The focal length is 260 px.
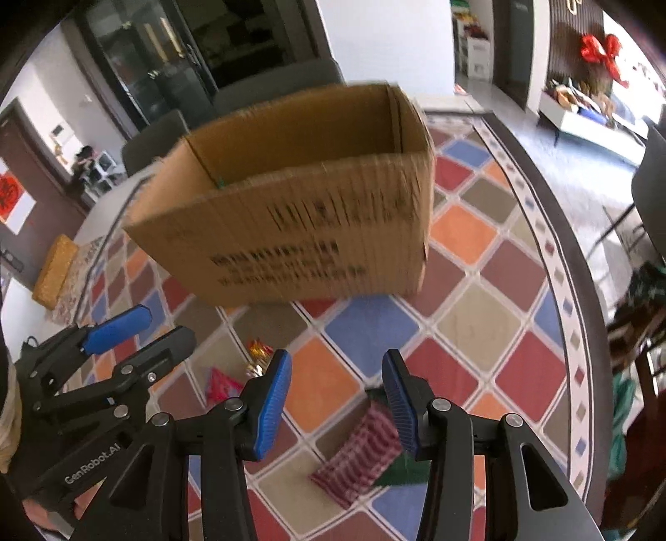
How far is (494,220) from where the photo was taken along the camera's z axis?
0.255 meters

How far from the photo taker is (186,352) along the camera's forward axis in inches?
4.88

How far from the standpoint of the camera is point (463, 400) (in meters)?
0.183

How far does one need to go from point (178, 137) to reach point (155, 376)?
2.969ft

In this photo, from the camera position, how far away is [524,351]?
18.6 cm

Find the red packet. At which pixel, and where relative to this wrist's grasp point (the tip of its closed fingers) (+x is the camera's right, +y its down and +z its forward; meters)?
[223,385], offset (-0.110, 0.059, 0.088)

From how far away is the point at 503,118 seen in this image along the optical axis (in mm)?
1530

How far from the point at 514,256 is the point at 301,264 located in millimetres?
223

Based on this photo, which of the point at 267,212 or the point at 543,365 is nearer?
the point at 267,212

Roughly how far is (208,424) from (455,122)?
1.730ft

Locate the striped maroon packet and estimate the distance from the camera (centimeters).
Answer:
(358, 454), 16.9 centimeters

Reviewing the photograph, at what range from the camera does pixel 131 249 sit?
1.312 feet

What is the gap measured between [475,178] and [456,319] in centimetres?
20.8

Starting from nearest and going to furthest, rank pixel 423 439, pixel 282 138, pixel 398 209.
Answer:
pixel 423 439, pixel 398 209, pixel 282 138

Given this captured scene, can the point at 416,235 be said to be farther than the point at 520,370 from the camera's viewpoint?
No

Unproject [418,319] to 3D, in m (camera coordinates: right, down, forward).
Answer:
(0.074, 0.030, 0.226)

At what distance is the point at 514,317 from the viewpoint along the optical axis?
20.3cm

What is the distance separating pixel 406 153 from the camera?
19.7cm

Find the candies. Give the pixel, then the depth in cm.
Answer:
(259,352), 23.2 cm

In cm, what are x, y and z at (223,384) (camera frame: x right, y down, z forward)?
(-10.9, 9.4, 21.7)
